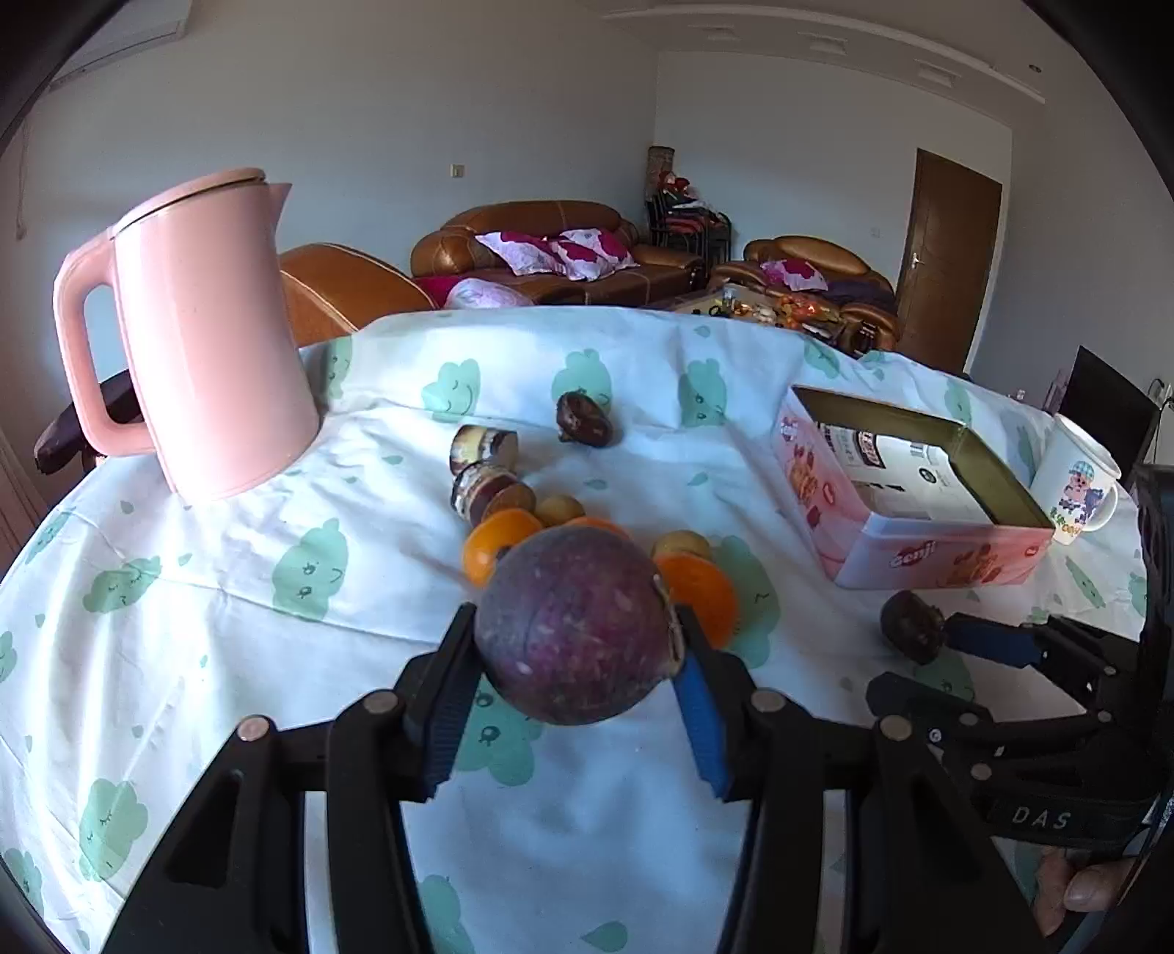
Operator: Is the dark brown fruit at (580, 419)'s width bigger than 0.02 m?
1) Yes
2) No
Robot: 1) Yes
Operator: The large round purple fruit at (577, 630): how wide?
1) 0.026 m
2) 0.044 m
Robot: 2) 0.044 m
